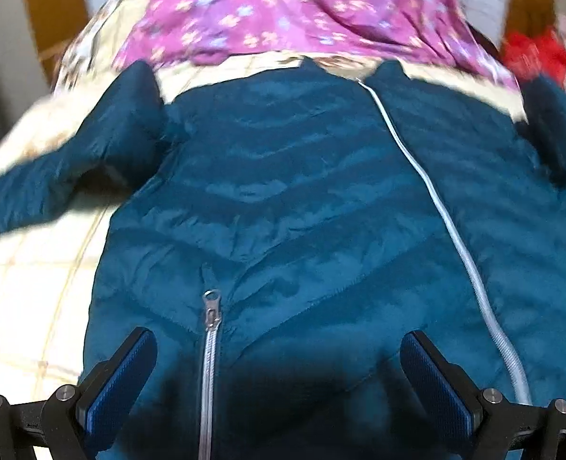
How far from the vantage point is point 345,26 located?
79.7 cm

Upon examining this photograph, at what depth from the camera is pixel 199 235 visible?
0.664 feet

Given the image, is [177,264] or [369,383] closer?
[369,383]

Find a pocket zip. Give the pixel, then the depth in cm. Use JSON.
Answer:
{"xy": [211, 318], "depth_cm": 16.4}

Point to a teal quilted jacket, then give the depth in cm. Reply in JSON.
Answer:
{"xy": [306, 189], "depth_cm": 23.5}

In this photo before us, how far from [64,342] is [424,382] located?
0.229 meters

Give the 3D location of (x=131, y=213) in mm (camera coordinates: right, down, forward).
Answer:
(-121, -15, 214)

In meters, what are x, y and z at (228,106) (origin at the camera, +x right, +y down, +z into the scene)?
(-0.067, -0.155, 0.341)

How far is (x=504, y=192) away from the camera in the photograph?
0.238m

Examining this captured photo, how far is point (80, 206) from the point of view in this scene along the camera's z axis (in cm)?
26.1

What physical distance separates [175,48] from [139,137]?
52.9cm

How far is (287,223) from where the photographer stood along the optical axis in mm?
208

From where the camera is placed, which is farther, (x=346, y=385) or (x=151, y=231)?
(x=151, y=231)

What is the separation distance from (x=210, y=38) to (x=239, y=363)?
2.383 feet

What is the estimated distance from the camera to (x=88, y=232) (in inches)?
9.29

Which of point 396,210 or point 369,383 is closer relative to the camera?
point 369,383

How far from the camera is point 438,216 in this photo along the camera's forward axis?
21.7 centimetres

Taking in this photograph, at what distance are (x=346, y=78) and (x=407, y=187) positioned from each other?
30.2cm

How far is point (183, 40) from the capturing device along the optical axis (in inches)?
23.24
